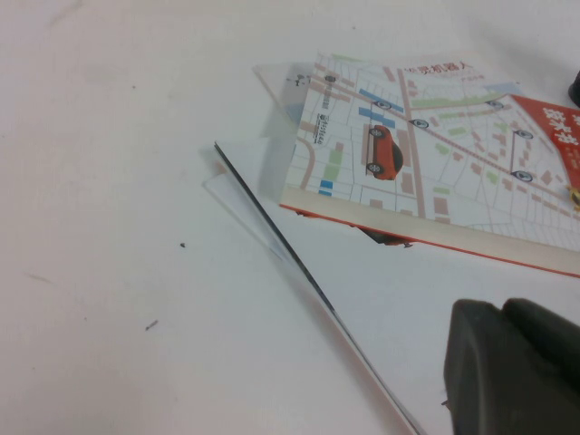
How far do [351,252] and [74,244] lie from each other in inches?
6.09

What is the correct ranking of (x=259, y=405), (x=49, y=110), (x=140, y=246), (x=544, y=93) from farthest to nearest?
(x=544, y=93) > (x=49, y=110) > (x=140, y=246) > (x=259, y=405)

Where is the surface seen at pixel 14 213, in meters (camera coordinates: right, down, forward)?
(-0.160, -0.005, 0.321)

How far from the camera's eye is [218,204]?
1.109 feet

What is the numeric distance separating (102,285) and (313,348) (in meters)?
0.114

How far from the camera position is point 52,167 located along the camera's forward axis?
13.70 inches

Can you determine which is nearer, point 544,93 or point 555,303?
point 555,303

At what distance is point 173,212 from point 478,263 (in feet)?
0.601

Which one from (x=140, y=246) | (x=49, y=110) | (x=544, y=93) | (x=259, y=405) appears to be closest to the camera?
(x=259, y=405)

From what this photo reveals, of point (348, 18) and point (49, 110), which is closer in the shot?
point (49, 110)

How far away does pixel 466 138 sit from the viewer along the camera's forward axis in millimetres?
399

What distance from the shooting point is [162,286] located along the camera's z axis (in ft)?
0.960

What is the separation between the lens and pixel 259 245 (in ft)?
1.042

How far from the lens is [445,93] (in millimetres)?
440

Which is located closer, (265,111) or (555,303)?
(555,303)

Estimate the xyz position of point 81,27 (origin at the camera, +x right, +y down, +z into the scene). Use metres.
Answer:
(-0.172, -0.159, 0.453)

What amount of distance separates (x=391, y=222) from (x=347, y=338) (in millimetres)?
85

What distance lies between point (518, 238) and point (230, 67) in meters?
0.255

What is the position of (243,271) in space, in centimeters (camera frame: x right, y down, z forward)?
(-2.7, 2.7, 30.4)

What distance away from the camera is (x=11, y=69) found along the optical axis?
0.409 meters

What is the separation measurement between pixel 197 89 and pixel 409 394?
0.273 meters

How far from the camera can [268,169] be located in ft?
1.174

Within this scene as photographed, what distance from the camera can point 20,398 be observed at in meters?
0.246
